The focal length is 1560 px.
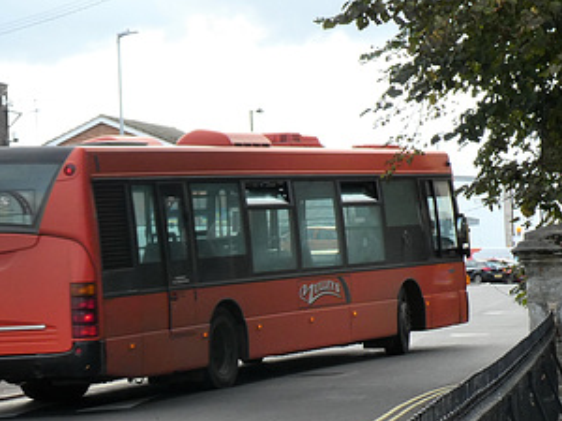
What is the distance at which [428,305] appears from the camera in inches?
973

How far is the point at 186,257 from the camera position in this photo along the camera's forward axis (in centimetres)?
1890

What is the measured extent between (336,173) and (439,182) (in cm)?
323

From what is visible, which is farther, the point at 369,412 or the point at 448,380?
the point at 448,380

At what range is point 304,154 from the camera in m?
21.9

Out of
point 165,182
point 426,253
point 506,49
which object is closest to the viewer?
point 506,49

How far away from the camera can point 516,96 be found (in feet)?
54.3

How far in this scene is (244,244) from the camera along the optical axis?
20.2 meters

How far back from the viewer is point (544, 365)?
11852 millimetres

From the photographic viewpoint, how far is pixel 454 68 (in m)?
15.8

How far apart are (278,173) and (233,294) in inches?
85.7

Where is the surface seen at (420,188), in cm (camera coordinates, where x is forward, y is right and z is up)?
(2464, 220, 35)

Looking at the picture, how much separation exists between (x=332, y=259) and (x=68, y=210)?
20.1 ft

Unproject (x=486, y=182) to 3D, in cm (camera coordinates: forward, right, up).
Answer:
(1616, 211, 29)

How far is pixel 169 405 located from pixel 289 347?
359 cm

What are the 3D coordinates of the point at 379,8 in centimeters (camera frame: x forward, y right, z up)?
(1670, 104, 215)

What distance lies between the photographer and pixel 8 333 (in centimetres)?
1683

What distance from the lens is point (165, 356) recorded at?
18241 millimetres

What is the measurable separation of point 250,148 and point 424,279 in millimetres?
5030

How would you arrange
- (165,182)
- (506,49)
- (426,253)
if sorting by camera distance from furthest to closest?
(426,253) > (165,182) > (506,49)

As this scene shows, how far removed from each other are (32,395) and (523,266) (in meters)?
7.43

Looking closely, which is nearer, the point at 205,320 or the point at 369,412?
the point at 369,412

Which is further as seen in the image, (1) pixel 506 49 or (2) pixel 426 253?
(2) pixel 426 253
